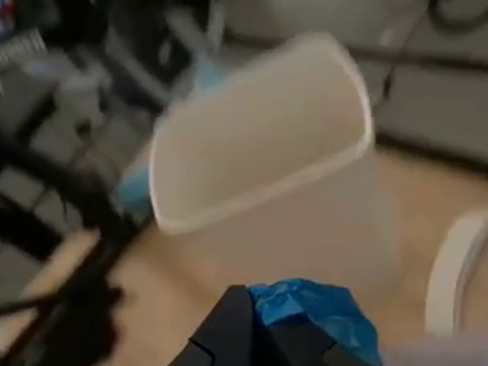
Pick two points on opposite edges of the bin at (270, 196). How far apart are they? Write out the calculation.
Actual size ≈ 22.2 cm
Edges: (152, 204), (375, 156)
Size in the image = √((375 - 152)² + (204 - 156)²) = 228 px
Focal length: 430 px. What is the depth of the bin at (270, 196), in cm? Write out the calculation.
Depth = focal length · actual size / size in the image = 430 · 22.2 / 228 = 41.9 cm
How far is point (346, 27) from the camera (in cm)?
221.7
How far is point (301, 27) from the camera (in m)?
2.43
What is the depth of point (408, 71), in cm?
184.8
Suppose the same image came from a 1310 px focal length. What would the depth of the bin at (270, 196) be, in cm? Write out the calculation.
Depth = focal length · actual size / size in the image = 1310 · 22.2 / 228 = 127.6 cm
